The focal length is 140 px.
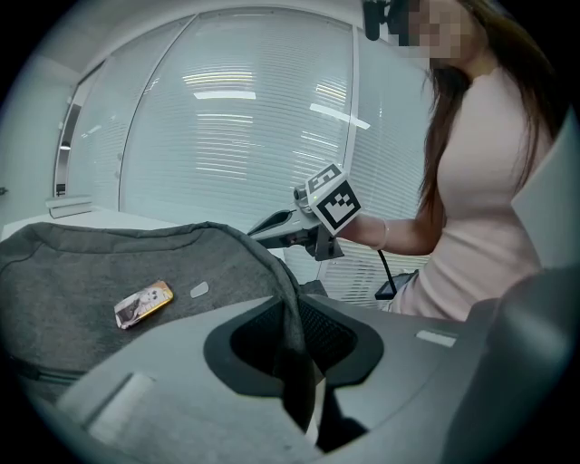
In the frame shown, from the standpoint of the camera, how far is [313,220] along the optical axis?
201mm

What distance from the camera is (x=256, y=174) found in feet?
1.701

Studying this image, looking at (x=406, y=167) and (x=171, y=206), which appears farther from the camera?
(x=406, y=167)

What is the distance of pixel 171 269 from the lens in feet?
0.502

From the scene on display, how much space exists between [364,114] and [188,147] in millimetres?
821

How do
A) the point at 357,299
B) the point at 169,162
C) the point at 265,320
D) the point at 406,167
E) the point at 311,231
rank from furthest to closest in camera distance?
the point at 357,299 → the point at 406,167 → the point at 169,162 → the point at 311,231 → the point at 265,320

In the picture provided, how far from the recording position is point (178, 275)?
5.86 inches

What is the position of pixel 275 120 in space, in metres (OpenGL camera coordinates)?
(-0.059, 0.457, -0.471)

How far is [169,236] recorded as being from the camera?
203mm

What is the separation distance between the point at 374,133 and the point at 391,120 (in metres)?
0.175

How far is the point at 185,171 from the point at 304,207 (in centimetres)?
57.7

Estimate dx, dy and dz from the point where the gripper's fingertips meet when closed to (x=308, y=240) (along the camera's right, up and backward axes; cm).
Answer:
(2.6, 3.6, -12.7)

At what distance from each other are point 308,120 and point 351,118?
0.210 metres

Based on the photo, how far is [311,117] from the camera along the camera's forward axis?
1.580ft

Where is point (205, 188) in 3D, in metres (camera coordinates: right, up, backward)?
(-0.350, 0.174, -0.503)

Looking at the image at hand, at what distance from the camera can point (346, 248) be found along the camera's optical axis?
680mm

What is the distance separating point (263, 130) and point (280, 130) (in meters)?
0.070

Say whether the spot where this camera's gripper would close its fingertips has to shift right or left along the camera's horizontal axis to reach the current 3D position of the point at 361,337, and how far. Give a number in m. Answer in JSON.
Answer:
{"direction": "right", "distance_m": 0.024}

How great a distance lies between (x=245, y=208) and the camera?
1.787 ft

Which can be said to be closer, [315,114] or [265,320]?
[265,320]

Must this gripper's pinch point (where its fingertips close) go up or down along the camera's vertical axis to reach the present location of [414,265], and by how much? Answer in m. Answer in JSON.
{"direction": "down", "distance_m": 0.212}

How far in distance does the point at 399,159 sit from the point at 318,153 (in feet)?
1.539

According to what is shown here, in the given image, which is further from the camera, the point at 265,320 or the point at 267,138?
the point at 267,138

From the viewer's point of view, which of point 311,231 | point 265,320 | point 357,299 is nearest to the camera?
point 265,320

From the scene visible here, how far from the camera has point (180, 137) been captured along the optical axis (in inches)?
16.88

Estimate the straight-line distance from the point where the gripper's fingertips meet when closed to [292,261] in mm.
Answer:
564

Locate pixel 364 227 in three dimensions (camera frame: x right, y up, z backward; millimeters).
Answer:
(145, 5, -243)
